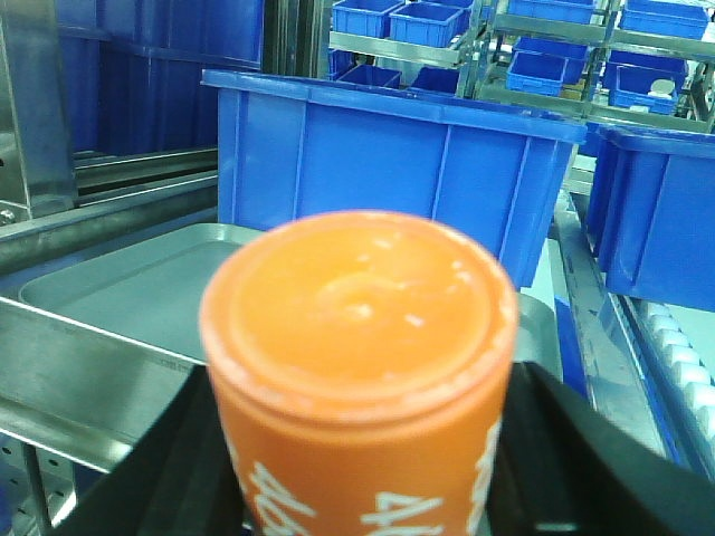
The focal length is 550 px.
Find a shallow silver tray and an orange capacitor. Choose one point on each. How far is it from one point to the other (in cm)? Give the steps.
Shallow silver tray: at (124, 280), depth ≈ 43.8 cm
Orange capacitor: at (360, 336), depth ≈ 7.7 cm
Offset across the image ≈ 18.5 cm
Depth offset = 43.8 - 7.7 = 36.1 cm
Distance = sqrt(offset across the image^2 + depth offset^2) = sqrt(18.5^2 + 36.1^2) = 40.6 cm
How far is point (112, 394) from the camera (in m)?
0.32
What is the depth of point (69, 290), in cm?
39.6
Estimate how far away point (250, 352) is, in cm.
7.5
